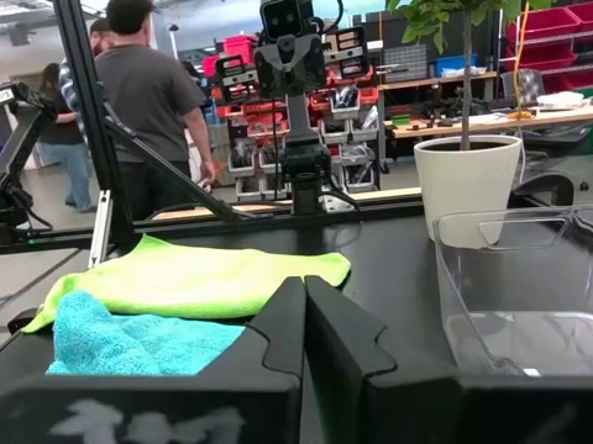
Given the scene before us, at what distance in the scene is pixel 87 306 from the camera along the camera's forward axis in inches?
15.73

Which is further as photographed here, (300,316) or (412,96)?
(412,96)

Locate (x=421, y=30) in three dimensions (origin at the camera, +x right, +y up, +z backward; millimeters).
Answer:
(170, 263, -561)

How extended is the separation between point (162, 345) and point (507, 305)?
1.174 feet

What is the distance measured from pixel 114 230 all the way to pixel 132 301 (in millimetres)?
291

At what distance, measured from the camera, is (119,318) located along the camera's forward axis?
44.6 centimetres

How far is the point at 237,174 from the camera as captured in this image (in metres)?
2.265

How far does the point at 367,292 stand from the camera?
47.9 centimetres

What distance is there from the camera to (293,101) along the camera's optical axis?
0.681 meters

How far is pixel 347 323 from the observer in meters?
0.077

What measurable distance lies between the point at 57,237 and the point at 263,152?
1593mm

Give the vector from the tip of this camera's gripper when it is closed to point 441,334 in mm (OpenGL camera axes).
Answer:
(136, -89, -284)

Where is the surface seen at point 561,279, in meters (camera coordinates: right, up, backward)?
(0.292, -0.064, -0.466)

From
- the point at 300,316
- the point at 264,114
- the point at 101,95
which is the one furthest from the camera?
the point at 264,114

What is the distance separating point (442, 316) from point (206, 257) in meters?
0.350

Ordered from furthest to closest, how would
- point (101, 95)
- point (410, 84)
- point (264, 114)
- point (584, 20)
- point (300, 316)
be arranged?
point (584, 20)
point (410, 84)
point (264, 114)
point (101, 95)
point (300, 316)

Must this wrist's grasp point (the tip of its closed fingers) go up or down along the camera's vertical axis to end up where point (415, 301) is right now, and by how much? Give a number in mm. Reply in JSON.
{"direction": "down", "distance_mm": 69}

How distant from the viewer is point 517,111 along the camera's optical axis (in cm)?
221.2

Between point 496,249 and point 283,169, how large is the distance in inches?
14.08

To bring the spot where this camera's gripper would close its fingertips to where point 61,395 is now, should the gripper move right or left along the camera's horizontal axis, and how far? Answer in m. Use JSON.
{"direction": "left", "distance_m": 0.022}

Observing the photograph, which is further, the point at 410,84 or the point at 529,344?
the point at 410,84

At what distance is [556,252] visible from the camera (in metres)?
0.530

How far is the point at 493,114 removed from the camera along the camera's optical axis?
2309 mm

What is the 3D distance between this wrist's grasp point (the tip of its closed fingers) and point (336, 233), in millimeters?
563

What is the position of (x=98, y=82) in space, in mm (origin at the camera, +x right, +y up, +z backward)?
(-346, 244, -667)

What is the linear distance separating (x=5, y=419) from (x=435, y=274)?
0.512 meters

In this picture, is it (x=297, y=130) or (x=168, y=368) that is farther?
(x=297, y=130)
